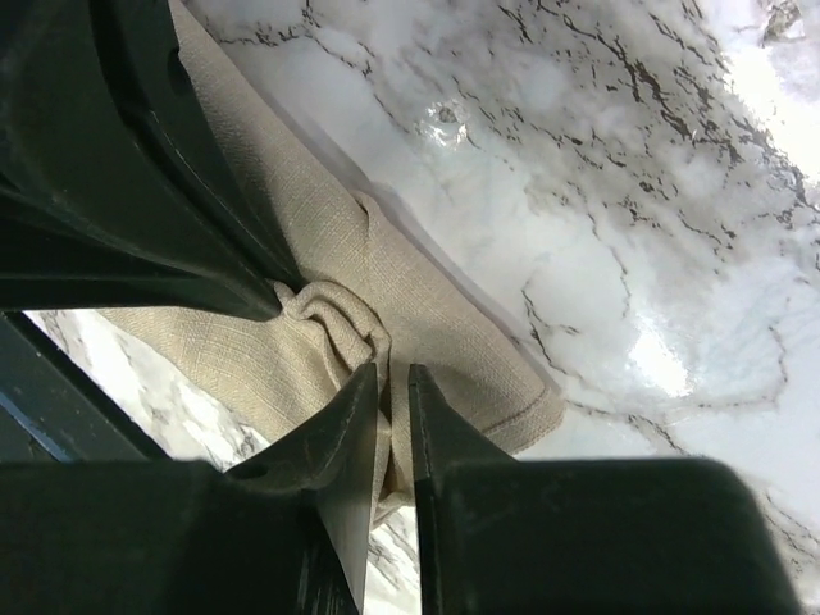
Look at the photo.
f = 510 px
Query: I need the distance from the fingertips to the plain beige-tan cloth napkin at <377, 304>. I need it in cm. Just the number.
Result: 2.2
